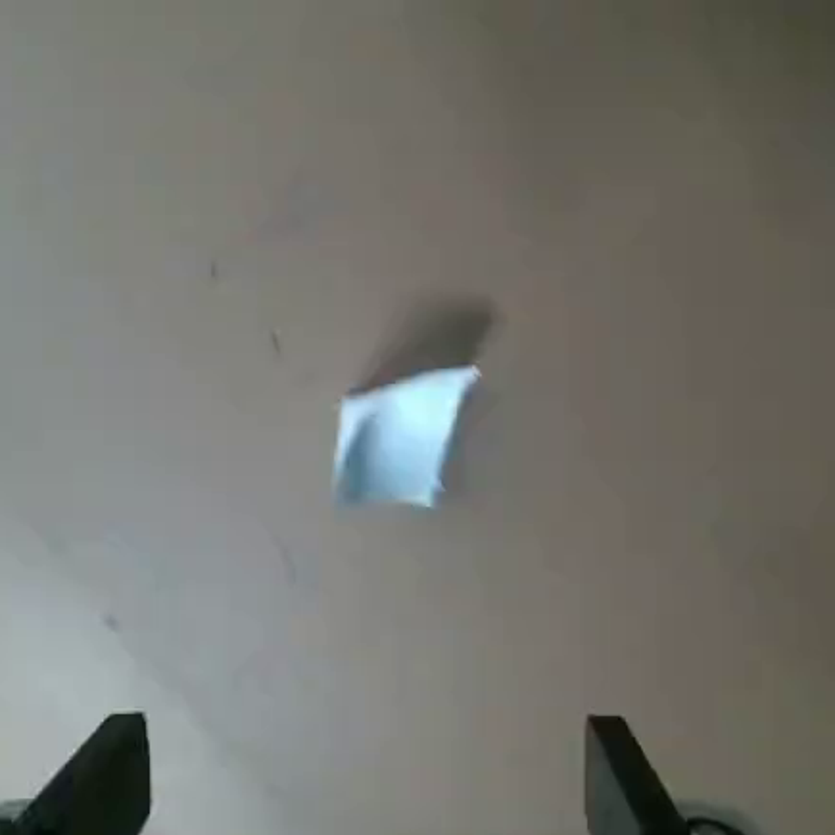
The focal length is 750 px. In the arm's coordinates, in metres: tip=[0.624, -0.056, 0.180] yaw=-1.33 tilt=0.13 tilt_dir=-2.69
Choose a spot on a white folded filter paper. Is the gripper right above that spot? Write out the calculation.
White folded filter paper: pixel (407, 436)
Spot straight below the gripper: (383, 494)
Offset right in the picture ≈ 0.011 m
Offset up in the picture ≈ 0.027 m
Picture right, in the arm's axes = (cos(yaw), sin(yaw)) = (cos(-1.33), sin(-1.33)) = (0.238, -0.971)
Picture up, in the arm's axes = (-sin(yaw), cos(yaw)) = (0.971, 0.238)
Move = offset right * picture right + offset up * picture up = 0.011 * (0.238, -0.971) + 0.027 * (0.971, 0.238) = (0.029, -0.004) m
New position = tip + move = (0.624, -0.056) + (0.029, -0.004) = (0.653, -0.060) m
Distance to move = sqrt(0.029^2 + (-0.004)^2) = 0.029 m
Lined up (within 0.02 m)? 0.029 >= 0.02, so no
